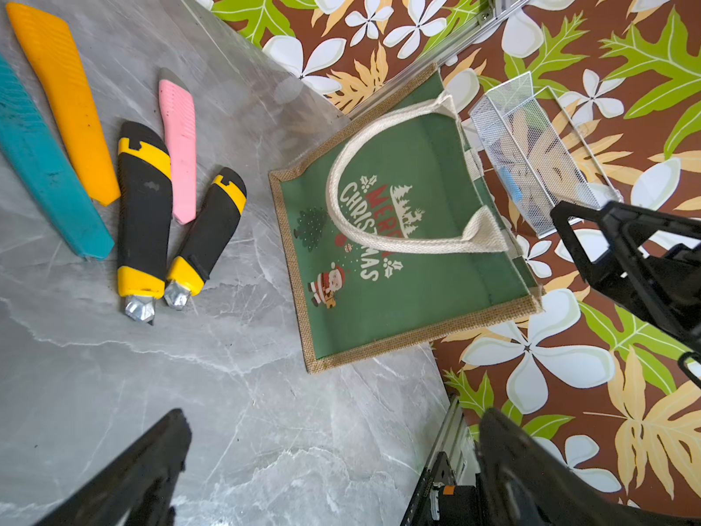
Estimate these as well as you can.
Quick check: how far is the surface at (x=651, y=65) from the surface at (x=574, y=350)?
approximately 50.8 cm
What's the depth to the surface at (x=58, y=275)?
approximately 17.5 cm
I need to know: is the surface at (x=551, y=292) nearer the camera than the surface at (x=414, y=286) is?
no
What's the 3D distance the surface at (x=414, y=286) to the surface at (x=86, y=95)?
approximately 31.4 cm
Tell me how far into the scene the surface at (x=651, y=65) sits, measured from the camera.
approximately 55.9 cm
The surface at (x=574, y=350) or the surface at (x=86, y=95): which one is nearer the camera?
the surface at (x=86, y=95)
